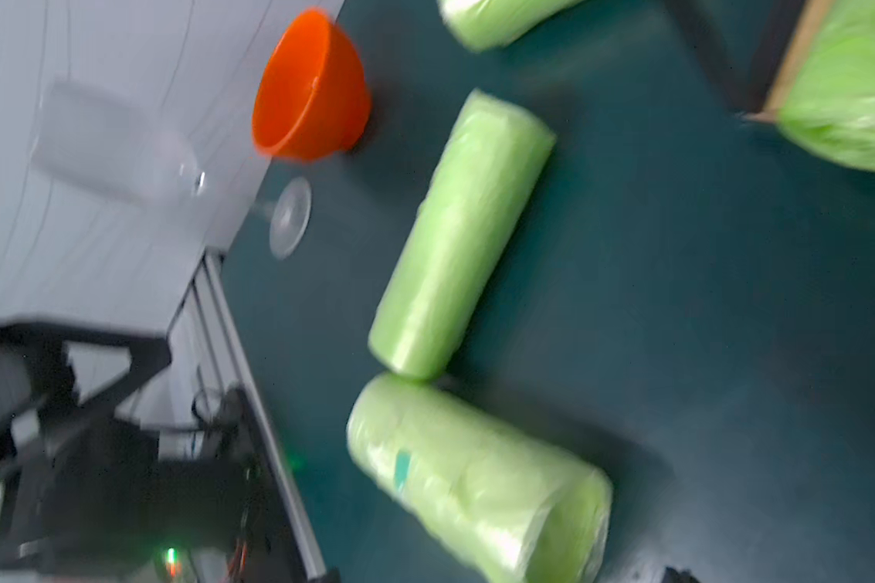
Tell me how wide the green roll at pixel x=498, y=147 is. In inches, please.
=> I'd put it at 1.9 inches.
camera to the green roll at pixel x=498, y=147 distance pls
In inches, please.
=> 9.9 inches.
